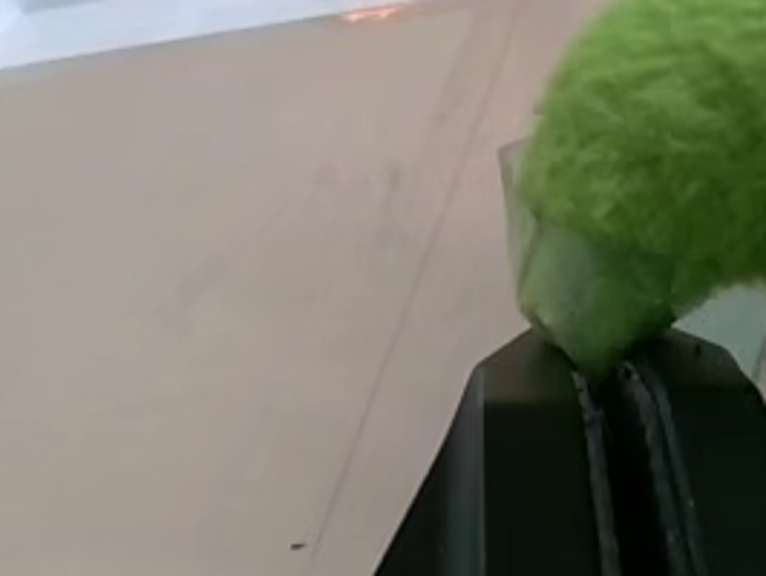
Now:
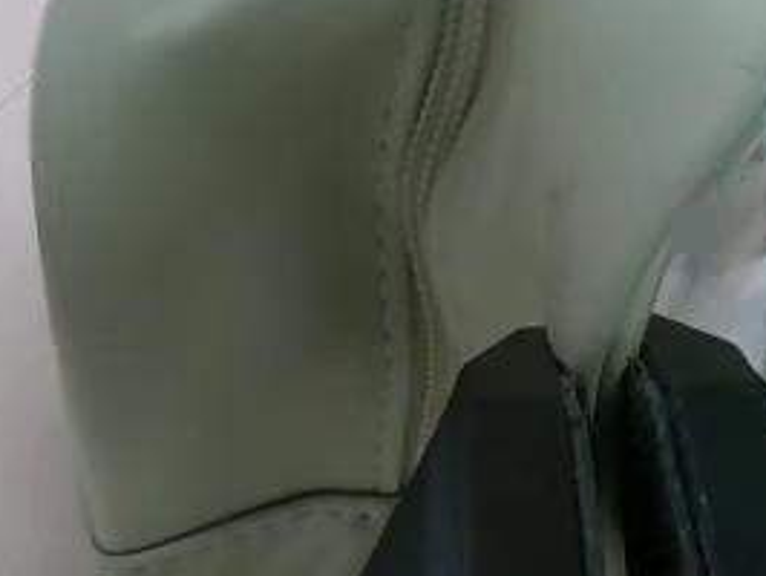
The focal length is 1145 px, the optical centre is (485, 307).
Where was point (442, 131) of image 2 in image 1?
out of view
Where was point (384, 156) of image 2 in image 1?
out of view
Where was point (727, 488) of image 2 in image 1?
on the gripper
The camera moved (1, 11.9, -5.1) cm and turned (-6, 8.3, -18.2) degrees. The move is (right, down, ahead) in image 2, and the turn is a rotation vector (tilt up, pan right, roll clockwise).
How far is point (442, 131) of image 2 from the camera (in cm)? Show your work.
In image 1: out of view, so can't triangulate
Depth ≈ 11.4 cm
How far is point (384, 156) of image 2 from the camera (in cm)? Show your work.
In image 1: out of view, so can't triangulate
Depth ≈ 11.8 cm
